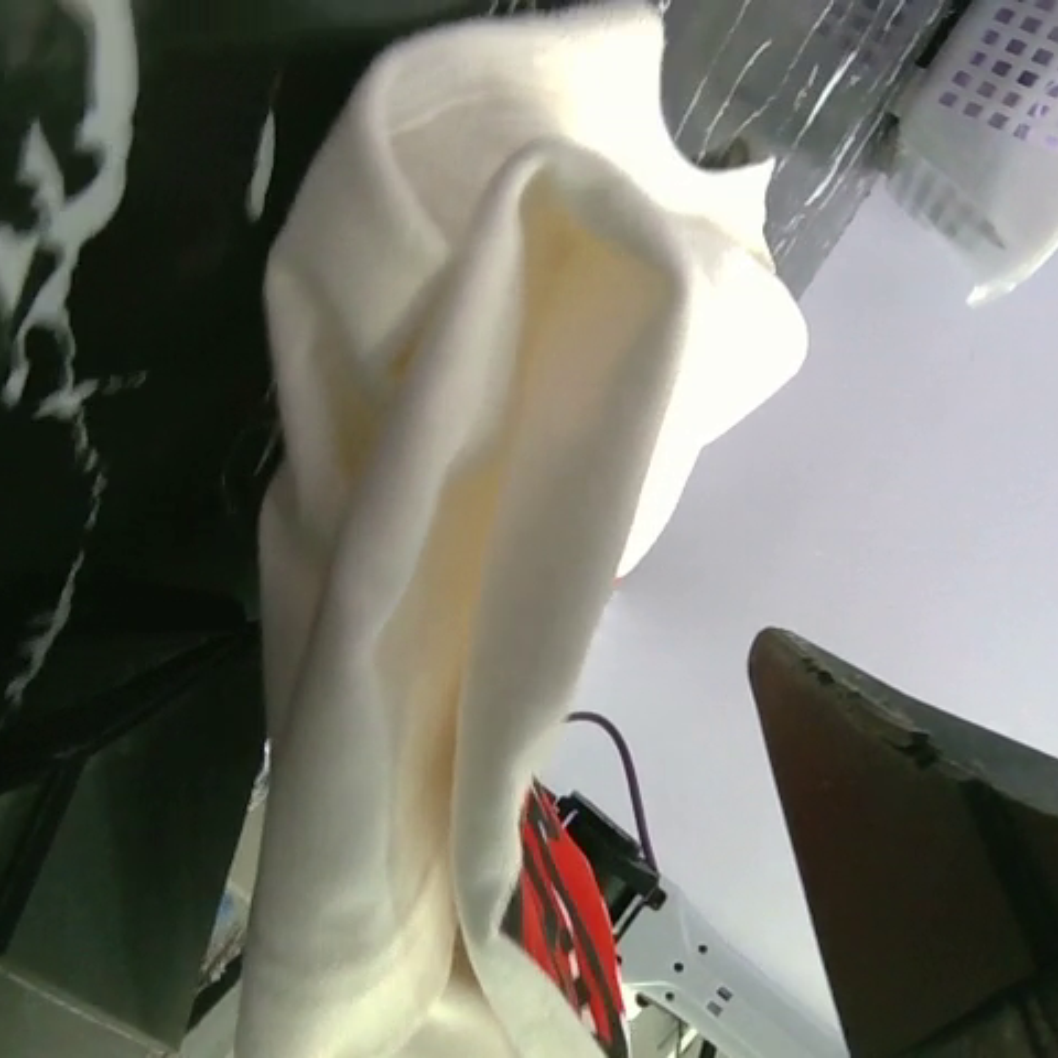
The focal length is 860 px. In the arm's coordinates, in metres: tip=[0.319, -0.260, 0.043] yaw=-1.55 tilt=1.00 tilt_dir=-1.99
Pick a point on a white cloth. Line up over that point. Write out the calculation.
White cloth: pixel (523, 307)
Going straight down, the gripper lands at: (345, 530)
Error right in the picture ≈ 0.018 m
Error up in the picture ≈ 0.070 m
Picture right, in the arm's axes = (cos(yaw), sin(yaw)) = (cos(-1.55), sin(-1.55)) = (0.021, -1.000)
Picture up, in the arm's axes = (-sin(yaw), cos(yaw)) = (1.000, 0.021)
Move = error right × picture right + error up × picture up = 0.018 × (0.021, -1.000) + 0.070 × (1.000, 0.021) = (0.070, -0.017) m
Target = tip + move = (0.319, -0.260) + (0.070, -0.017) = (0.389, -0.277) m
Length of the move = √(0.070² + (-0.017)²) = 0.072 m
Lined up before moving (within 0.02 m)? 0.072 ≥ 0.02, so no
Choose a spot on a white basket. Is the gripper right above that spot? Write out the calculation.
White basket: pixel (1041, 93)
Going straight down, the gripper lands at: (345, 530)
Error right in the picture ≈ 0.400 m
Error up in the picture ≈ -0.165 m (as if seen from straight overhead; perspective puts the point's pixel above the landing spot)
Picture right, in the arm's axes = (cos(yaw), sin(yaw)) = (cos(-1.55), sin(-1.55)) = (0.021, -1.000)
Picture up, in the arm's axes = (-sin(yaw), cos(yaw)) = (1.000, 0.021)
Move = error right × picture right + error up × picture up = 0.400 × (0.021, -1.000) + (-0.165) × (1.000, 0.021) = (-0.157, -0.403) m
Target = tip + move = (0.319, -0.260) + (-0.157, -0.403) = (0.162, -0.663) m
Length of the move = √((-0.157)² + (-0.403)²) = 0.433 m
Lined up (within 0.02 m)? 0.433 ≥ 0.02, so no
